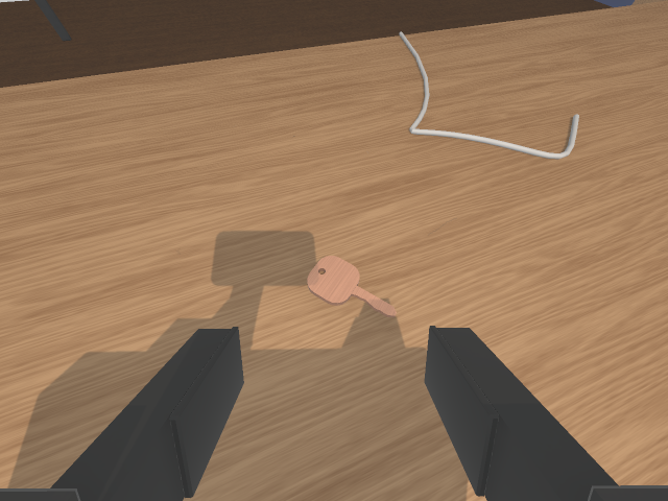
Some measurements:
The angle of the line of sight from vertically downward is 33 deg.
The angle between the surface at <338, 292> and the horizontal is 0 deg.
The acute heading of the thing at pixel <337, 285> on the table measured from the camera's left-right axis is 32 deg.
